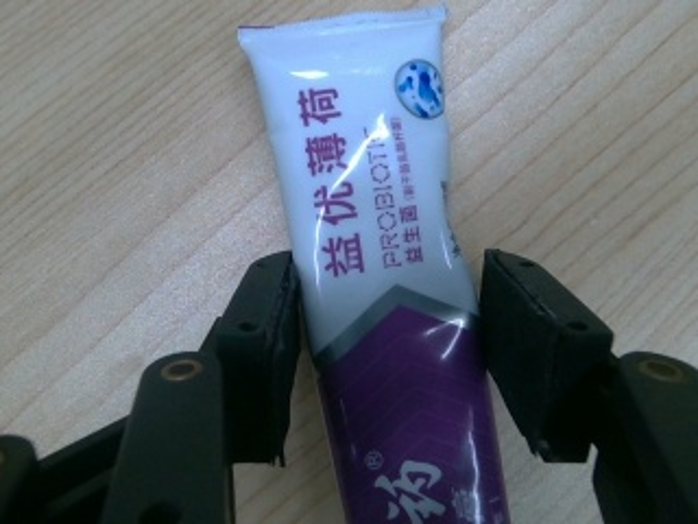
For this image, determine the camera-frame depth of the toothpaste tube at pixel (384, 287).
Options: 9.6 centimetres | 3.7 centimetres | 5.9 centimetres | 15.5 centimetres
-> 9.6 centimetres
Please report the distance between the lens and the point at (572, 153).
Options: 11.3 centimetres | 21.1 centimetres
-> 11.3 centimetres
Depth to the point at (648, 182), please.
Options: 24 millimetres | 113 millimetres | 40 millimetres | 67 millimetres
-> 113 millimetres
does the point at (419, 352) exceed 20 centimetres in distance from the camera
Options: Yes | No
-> No
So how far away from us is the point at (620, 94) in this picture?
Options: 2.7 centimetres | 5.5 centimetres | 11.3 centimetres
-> 11.3 centimetres
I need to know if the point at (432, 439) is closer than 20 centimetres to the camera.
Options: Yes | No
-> Yes
